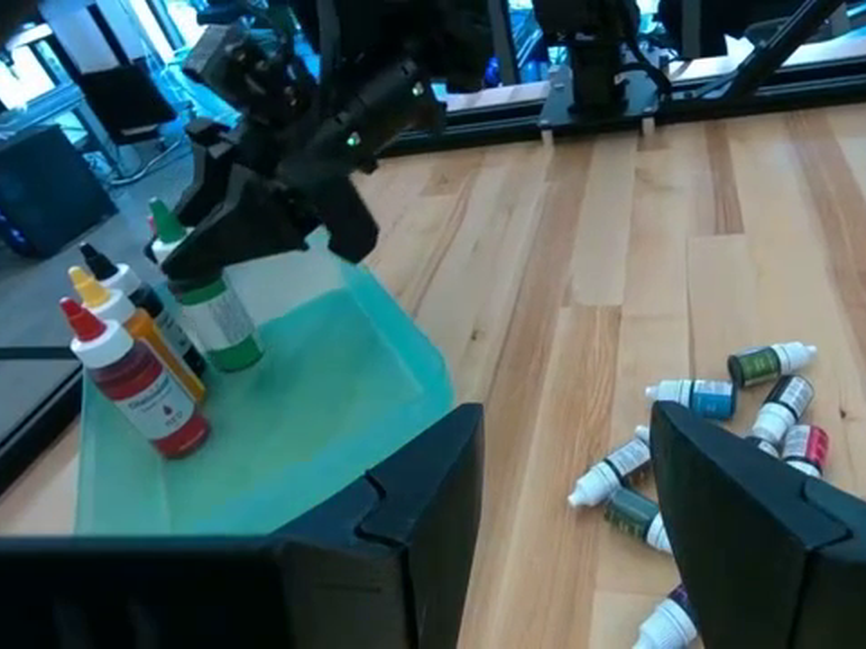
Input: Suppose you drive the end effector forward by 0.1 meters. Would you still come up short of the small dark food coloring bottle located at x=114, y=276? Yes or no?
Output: Yes
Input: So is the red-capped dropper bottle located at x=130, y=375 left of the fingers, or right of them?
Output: Left, no doubt.
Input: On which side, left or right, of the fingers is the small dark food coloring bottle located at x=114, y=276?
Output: That's left.
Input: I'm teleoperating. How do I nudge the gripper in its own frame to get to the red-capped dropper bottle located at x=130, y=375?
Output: Move the gripper 0.236 meters left, 0.085 meters down and 0.211 meters forward.
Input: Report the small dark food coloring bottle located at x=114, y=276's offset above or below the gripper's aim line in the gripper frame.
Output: Shift 0.042 meters down.
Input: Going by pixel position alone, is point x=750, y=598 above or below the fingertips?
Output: In the picture, point x=750, y=598 is below the fingertips.
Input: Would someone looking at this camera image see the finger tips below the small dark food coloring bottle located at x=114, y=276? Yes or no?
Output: Yes.
